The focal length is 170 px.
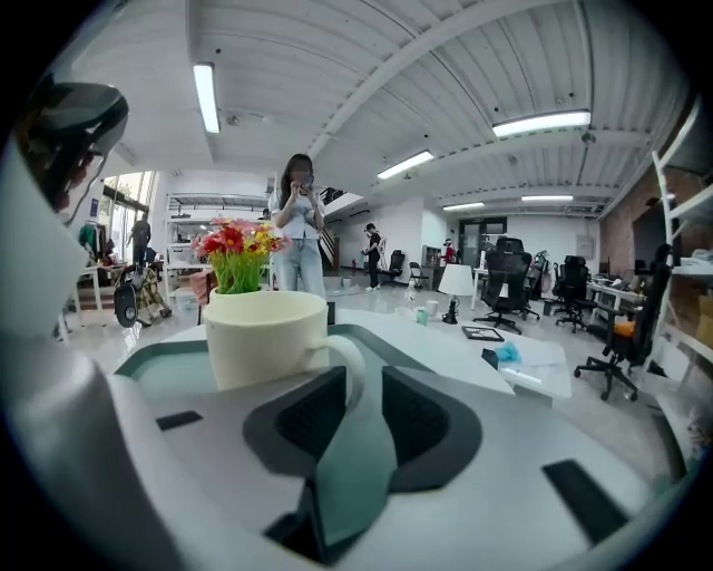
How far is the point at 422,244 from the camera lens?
15.469ft

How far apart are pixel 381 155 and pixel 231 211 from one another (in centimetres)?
542.1

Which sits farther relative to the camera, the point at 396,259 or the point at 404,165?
the point at 396,259

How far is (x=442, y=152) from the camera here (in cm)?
252.9

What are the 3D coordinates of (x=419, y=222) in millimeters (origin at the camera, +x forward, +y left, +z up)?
(4672, -1715, 1823)

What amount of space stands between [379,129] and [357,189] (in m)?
2.308

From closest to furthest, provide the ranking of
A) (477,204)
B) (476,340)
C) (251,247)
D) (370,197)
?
1. (251,247)
2. (476,340)
3. (477,204)
4. (370,197)

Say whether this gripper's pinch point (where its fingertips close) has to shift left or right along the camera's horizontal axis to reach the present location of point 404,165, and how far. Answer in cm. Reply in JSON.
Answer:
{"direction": "right", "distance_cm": 77.8}

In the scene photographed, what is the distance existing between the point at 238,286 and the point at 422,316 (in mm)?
852

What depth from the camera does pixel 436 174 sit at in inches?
135.23

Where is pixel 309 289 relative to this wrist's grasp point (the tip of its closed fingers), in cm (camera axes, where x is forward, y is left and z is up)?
(120.0, 41.0, 1.1)

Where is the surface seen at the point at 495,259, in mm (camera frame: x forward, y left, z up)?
(1663, -1570, 291)

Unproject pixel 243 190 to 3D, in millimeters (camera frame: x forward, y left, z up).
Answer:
(6680, 5830, 4643)

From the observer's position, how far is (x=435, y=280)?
4868 mm

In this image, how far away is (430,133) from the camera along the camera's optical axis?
2078 millimetres

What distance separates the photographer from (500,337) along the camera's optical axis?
2.425 feet

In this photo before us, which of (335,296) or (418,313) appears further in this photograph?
(335,296)

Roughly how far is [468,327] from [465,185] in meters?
4.607

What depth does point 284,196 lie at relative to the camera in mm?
1130

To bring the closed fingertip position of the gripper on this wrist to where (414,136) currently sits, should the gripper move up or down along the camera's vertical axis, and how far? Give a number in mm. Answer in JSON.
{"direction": "up", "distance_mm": 2530}

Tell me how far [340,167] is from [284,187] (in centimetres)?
304.2

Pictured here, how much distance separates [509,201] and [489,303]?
4.290m

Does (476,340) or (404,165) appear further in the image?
(404,165)

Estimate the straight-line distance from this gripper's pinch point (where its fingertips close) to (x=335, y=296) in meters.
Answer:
3.768

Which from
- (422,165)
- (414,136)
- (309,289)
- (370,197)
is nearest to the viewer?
(309,289)

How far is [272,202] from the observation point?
45.40 inches

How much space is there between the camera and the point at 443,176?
3495mm
